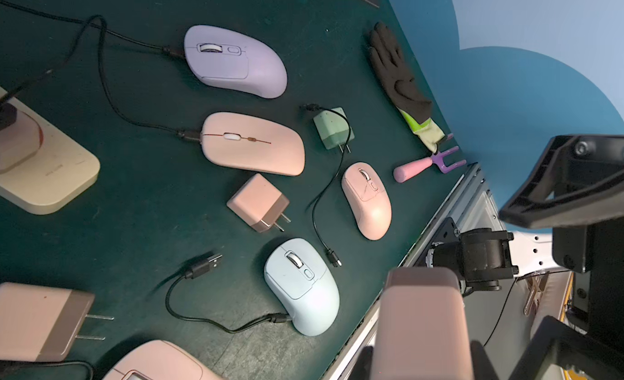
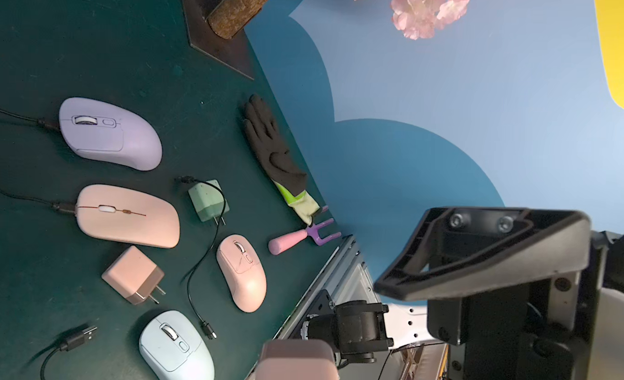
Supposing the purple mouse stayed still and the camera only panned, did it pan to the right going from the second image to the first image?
no
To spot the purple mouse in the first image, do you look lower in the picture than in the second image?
no
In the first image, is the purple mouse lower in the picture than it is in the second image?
no
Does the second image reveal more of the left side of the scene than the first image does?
no
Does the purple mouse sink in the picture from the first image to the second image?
yes
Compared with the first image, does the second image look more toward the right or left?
right
